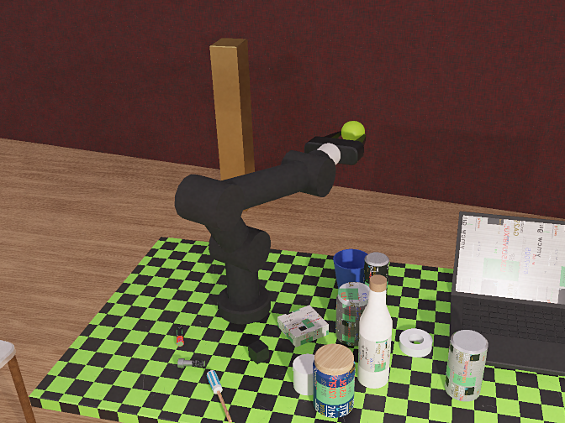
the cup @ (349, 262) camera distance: 1.46 metres.
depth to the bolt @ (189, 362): 1.23 metres.
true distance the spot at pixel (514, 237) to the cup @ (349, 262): 0.38 metres.
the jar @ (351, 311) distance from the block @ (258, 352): 0.20 metres.
